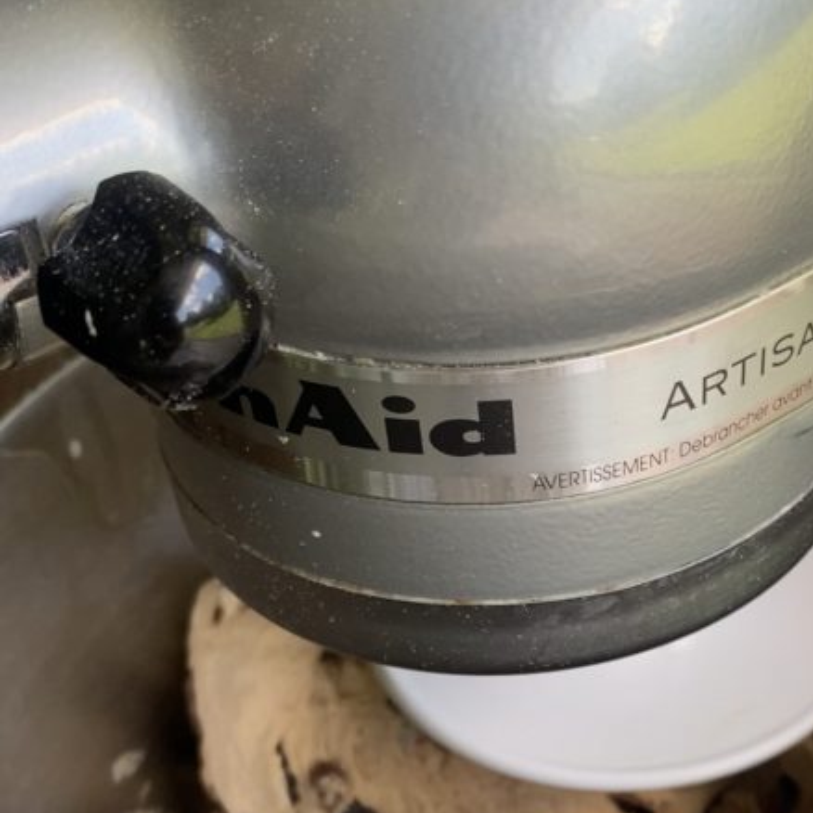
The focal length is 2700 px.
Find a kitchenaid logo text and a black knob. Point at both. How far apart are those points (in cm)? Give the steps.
Kitchenaid logo text: pixel (383, 427), depth ~ 42.0 cm
Black knob: pixel (156, 292), depth ~ 38.3 cm
Difference in the image plane ~ 3.3 cm
Depth difference = 42.0 - 38.3 = 3.7 cm
Straight-line distance = sqrt(difference in the image plane**2 + depth difference**2) = sqrt(3.3**2 + 3.7**2) = 5.0 cm
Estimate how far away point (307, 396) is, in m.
0.420
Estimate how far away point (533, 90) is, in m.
0.394
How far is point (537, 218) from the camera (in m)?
0.400
